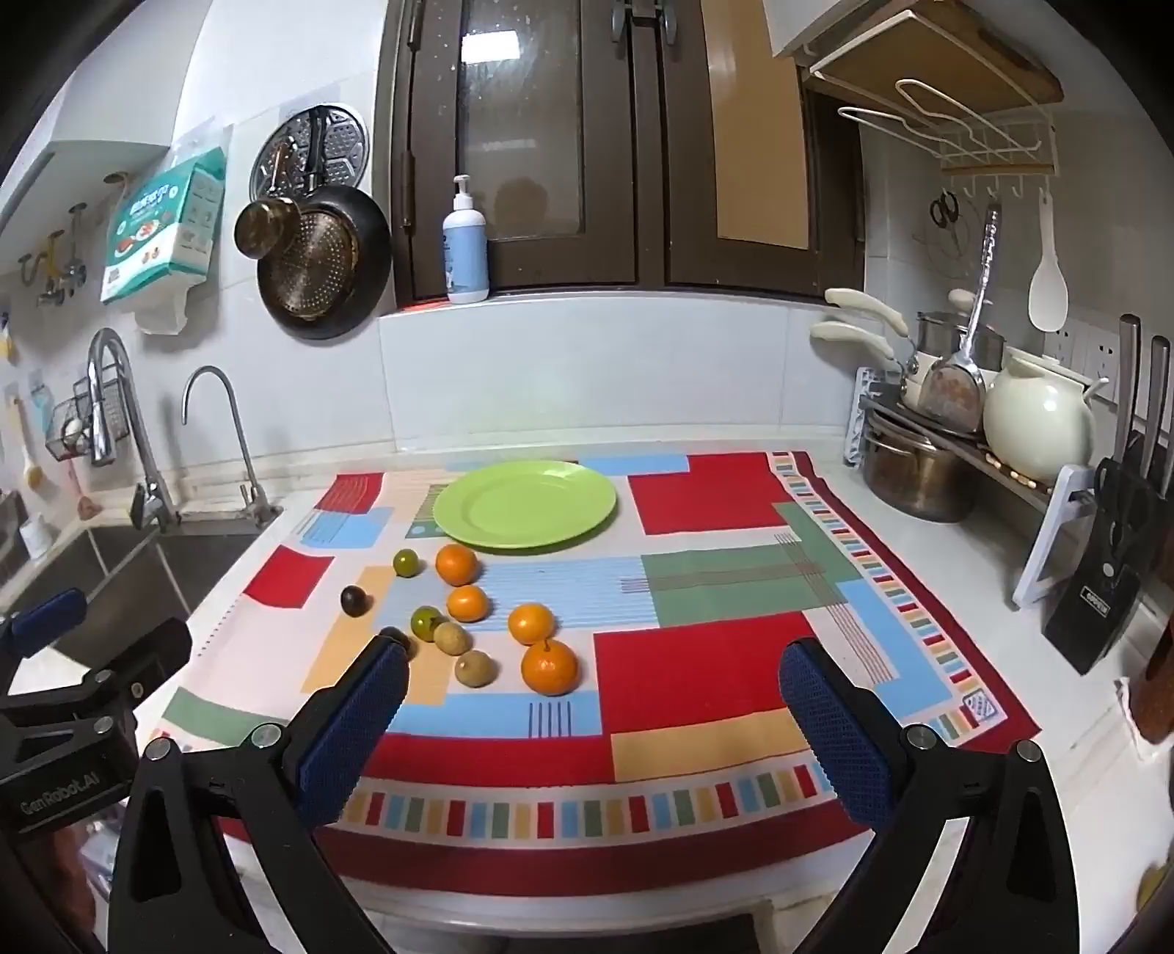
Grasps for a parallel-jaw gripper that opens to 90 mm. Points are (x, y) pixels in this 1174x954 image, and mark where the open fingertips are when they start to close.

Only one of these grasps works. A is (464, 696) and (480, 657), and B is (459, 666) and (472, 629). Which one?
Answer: A

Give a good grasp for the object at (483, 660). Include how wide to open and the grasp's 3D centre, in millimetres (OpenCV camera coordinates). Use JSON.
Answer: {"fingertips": [[449, 669], [503, 684]], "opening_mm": 45, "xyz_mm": [-87, 125, 305]}

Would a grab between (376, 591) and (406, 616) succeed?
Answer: No

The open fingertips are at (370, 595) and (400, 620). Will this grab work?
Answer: No

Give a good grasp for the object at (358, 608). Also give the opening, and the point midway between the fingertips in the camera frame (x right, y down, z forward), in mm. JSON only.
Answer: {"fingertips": [[339, 626], [373, 588]], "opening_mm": 59, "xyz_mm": [-219, 94, 370]}

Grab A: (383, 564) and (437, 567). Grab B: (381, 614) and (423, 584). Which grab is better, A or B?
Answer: A

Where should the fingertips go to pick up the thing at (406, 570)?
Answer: [[386, 581], [425, 556]]

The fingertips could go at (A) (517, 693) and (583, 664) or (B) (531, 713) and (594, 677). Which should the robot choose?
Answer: A

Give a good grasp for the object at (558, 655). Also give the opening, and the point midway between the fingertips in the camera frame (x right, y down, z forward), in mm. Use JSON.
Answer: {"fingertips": [[501, 680], [600, 671]], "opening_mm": 71, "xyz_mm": [-30, 122, 304]}

